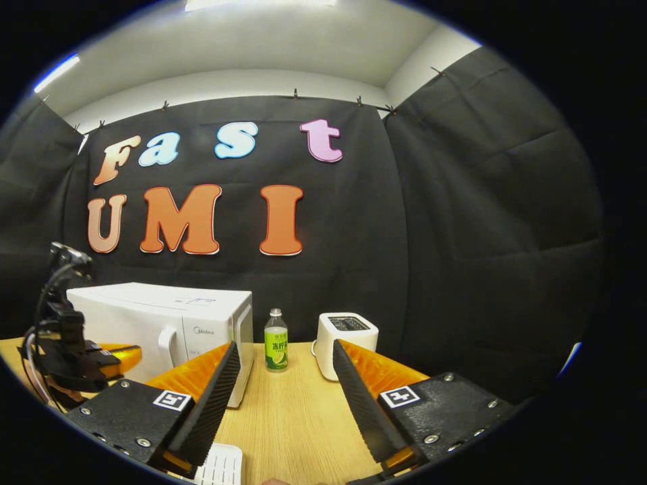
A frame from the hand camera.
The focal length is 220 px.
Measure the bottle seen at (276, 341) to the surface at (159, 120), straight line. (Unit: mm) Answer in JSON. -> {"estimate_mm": 1198}
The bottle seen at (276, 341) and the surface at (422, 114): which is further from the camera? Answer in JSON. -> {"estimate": "surface at (422, 114)"}
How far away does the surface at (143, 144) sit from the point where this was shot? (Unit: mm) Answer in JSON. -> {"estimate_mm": 613}
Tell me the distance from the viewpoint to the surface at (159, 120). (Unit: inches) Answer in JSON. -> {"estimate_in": 25}
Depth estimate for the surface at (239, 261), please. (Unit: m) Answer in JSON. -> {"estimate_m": 0.69}
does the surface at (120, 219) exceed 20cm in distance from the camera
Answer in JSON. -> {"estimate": true}
